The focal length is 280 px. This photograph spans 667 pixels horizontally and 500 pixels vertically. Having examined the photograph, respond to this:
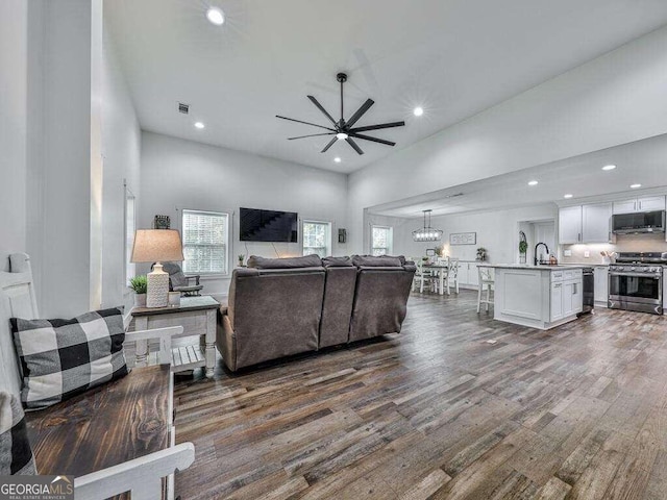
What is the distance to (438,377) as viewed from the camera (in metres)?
2.46

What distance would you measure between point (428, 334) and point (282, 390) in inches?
87.7

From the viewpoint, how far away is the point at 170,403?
124 centimetres

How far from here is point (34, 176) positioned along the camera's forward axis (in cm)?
143

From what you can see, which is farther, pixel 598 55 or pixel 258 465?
pixel 598 55

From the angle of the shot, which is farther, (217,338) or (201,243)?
(201,243)

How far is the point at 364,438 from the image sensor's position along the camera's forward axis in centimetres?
167

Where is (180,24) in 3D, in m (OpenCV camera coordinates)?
(-1.56, -2.31, 2.86)

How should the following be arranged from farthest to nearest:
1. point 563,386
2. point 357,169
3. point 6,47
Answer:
point 357,169
point 563,386
point 6,47

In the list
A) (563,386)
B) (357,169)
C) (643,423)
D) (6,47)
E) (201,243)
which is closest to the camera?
(6,47)

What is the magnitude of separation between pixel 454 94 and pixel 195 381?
4.74m

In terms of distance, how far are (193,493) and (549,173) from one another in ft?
17.6

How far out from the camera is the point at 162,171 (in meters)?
5.45

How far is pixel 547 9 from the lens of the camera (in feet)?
8.60

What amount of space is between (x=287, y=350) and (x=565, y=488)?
6.82ft

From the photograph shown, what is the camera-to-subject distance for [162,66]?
11.5ft

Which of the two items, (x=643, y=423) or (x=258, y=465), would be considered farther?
(x=643, y=423)

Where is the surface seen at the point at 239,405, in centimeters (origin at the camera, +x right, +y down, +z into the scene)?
(-68, 112, 200)

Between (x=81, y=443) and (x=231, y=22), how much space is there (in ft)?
11.5

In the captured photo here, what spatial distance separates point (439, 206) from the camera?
745 cm

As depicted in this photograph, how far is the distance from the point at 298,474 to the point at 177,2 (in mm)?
3870

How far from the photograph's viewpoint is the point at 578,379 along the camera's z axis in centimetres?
243

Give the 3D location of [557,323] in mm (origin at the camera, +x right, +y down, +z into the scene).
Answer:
(3382, 1112, 4215)
